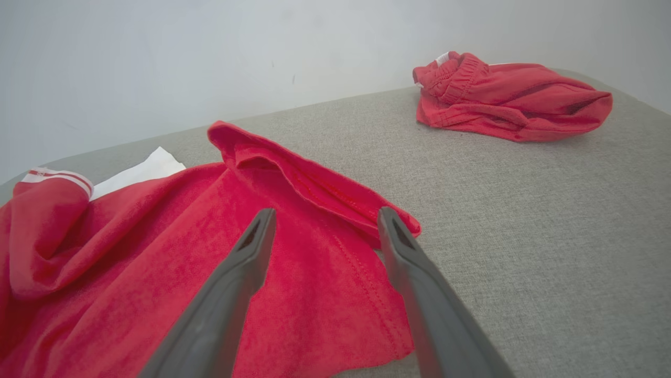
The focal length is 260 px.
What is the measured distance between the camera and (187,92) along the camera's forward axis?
51.8cm

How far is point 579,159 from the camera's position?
0.630 feet

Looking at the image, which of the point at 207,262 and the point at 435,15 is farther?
the point at 435,15

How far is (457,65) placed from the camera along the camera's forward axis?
0.236 m

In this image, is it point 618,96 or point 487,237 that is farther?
point 618,96

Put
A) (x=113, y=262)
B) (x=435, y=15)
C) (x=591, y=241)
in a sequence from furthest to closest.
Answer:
(x=435, y=15), (x=113, y=262), (x=591, y=241)

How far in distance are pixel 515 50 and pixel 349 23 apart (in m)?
0.310

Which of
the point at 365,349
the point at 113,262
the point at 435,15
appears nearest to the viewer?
the point at 365,349

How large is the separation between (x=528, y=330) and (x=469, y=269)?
0.037 m

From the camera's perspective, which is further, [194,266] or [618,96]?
[618,96]

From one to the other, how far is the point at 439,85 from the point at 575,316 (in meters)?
0.200

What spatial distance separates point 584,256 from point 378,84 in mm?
444

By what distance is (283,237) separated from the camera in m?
0.170

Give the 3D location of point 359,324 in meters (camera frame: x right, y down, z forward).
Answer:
(0.012, 0.070, 0.130)

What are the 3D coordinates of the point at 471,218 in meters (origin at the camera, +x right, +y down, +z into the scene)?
(0.088, 0.021, 0.167)

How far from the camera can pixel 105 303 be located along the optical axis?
0.150 m

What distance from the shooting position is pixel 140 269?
16.0cm

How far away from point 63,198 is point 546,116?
1.291 ft

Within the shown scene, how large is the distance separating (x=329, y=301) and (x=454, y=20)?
1.657 ft

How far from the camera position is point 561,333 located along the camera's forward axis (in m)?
0.114

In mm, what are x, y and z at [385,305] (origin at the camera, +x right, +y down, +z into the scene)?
(26, 60, 131)

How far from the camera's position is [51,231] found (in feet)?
0.569

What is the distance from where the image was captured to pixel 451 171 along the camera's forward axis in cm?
20.2
